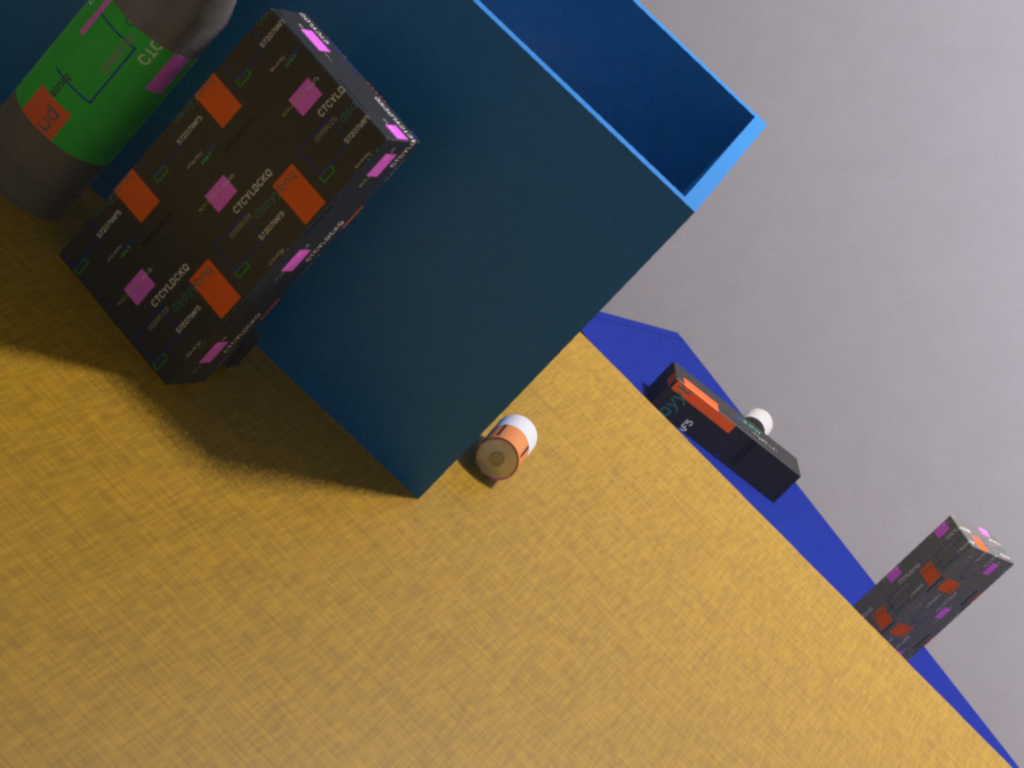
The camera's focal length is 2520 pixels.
Query: In this image, is the battery at x=506, y=447 over 200 cm away from the camera? Reply YES or NO.
Result: NO
Query: How distant is the spot at pixel x=371, y=217 from the spot at pixel x=901, y=239 (centimeters)?
Result: 297
Query: how far away is the spot at pixel x=664, y=82 from the camera in this shot
[centimeters]
Result: 157
Query: Is the box at x=238, y=197 located more distant from the camera compared to the spot at pixel x=901, y=239? Reply YES or NO.
Result: NO
